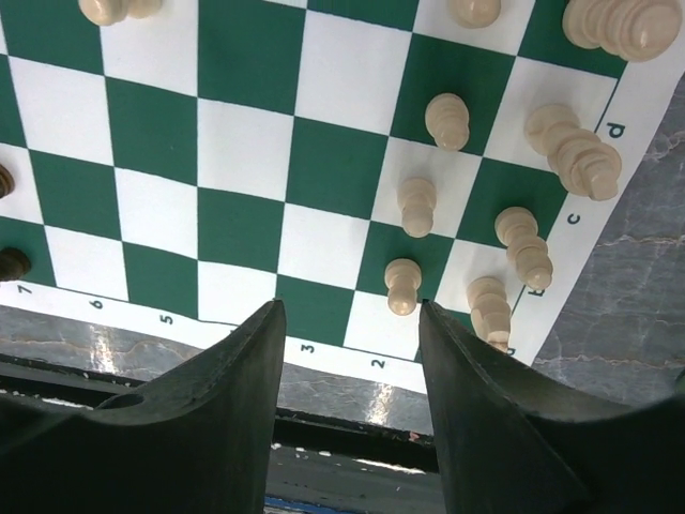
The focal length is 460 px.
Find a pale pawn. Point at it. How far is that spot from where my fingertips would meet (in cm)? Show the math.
Where the fingertips would meet: pixel (351, 312), depth ≈ 14.9 cm
Pale pawn: pixel (401, 272), depth ≈ 19.9 cm
Ahead = object depth - fingertip depth = 19.9 - 14.9 = 5.0 cm
Right of the fingertips ≈ 2.1 cm
Down from the fingertips ≈ -1.1 cm
Total distance = √(ahead² + right² + down²) = √(5.0² + 2.1² + (-1.1)²) = 5.5 cm
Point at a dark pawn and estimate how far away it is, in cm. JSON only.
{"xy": [11, 265], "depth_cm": 21.7}
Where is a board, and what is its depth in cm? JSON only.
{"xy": [207, 136], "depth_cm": 18.3}
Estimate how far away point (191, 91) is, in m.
0.174
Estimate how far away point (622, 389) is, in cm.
23.6
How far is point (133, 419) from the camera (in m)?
0.060
